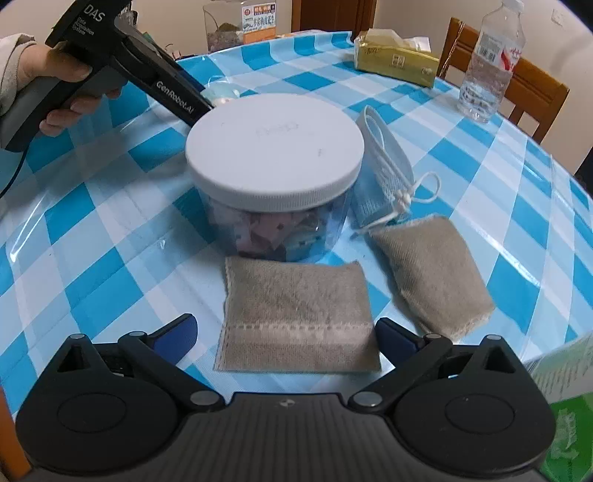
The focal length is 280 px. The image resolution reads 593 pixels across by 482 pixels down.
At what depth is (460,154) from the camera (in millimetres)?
255

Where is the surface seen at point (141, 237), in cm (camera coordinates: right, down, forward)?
(-10.9, -1.3, 18.4)

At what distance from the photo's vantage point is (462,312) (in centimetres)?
13.8

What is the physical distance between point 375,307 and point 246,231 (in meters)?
0.090

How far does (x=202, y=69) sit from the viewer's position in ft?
0.996

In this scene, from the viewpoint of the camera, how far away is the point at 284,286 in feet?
0.467

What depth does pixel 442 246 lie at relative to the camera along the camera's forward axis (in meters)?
0.160

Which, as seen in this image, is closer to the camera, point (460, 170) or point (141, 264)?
point (141, 264)

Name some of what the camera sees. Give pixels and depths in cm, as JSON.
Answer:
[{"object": "blue face mask", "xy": [386, 175], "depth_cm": 16.7}, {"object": "white lid", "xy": [275, 159], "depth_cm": 12.5}, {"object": "grey folded cloth pouch", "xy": [297, 319], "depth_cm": 13.3}]

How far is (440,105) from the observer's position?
12.63 inches

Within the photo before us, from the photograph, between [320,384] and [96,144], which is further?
[96,144]

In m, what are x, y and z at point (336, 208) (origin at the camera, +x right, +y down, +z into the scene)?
(0.026, -0.025, 0.148)

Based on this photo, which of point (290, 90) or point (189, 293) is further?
point (290, 90)

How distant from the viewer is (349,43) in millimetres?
457

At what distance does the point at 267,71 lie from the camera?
34.3 centimetres

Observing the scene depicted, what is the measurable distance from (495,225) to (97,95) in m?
0.362

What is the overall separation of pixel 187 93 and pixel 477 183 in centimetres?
27.8

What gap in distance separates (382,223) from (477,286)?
0.078m
